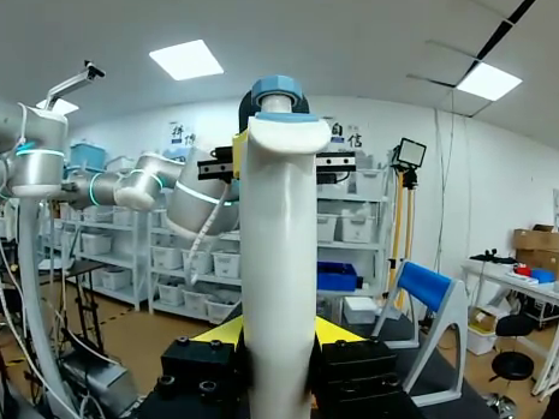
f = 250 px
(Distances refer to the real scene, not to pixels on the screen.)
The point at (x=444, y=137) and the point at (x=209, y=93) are 2.93 metres apart.
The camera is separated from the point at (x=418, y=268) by 0.53 metres.
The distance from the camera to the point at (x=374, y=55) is 1.89 metres.
